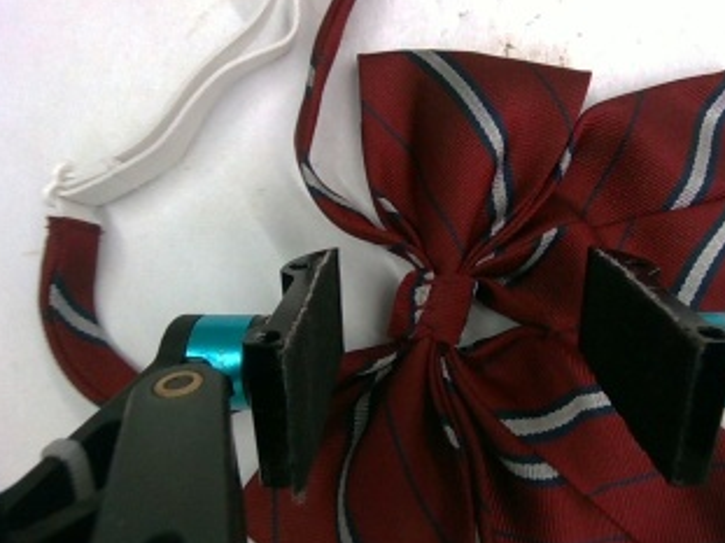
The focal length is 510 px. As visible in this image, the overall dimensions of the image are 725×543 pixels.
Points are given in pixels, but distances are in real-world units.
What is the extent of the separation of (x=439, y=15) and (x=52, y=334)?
0.126 metres

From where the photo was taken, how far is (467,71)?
0.384 feet

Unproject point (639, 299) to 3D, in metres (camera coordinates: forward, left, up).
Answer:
(0.073, -0.042, -0.004)

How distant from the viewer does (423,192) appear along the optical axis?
0.115m

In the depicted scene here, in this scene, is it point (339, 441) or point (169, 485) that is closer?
point (169, 485)

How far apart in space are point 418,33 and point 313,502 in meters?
0.117

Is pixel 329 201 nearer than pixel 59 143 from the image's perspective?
Yes

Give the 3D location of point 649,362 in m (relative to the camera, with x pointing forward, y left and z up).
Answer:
(0.072, -0.043, -0.014)

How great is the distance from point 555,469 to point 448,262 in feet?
0.158

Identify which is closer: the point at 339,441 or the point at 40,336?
the point at 339,441

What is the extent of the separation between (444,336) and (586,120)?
0.060m

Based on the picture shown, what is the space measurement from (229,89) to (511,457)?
0.371ft

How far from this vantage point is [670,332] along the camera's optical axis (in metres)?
0.066

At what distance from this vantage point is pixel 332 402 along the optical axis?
0.334ft

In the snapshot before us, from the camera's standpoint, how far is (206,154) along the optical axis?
0.440ft

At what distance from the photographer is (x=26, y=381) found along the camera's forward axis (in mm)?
132

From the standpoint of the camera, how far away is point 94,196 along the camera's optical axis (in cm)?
13.5

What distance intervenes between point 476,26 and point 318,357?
98 mm

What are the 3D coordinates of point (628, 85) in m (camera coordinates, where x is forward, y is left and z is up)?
(0.122, -0.067, 0.047)

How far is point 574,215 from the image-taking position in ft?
0.367

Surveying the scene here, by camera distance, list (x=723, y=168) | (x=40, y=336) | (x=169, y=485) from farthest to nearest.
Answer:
(x=40, y=336), (x=723, y=168), (x=169, y=485)

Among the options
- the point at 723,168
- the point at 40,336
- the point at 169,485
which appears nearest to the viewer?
the point at 169,485

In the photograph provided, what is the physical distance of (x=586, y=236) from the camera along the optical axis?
11.0cm
